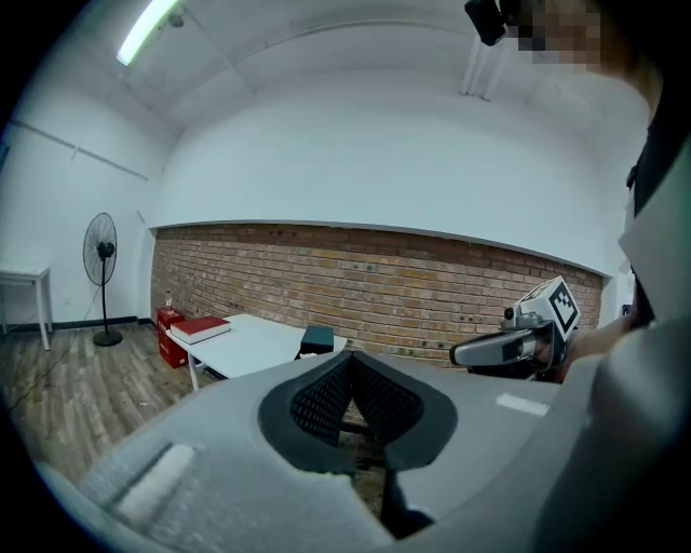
shallower of point (263, 224) and point (430, 160): point (430, 160)
point (332, 123) depth value: 0.903 m
range point (263, 224) to point (261, 341): 0.843 m
lens-to-point (261, 341) distance: 0.736 m
